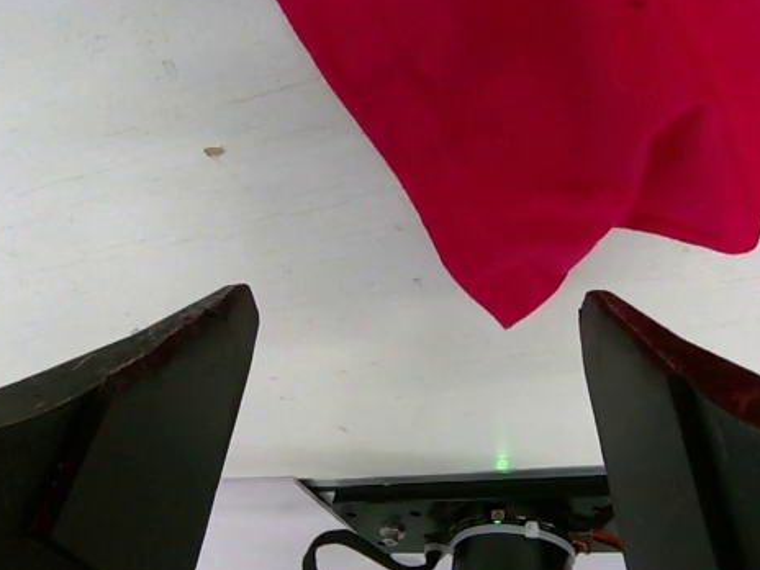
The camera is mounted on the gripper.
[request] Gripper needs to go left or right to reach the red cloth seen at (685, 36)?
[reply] Right, as far as I can tell.
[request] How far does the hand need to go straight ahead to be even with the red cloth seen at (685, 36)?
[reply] The red cloth seen at (685, 36) is 0.048 m ahead.
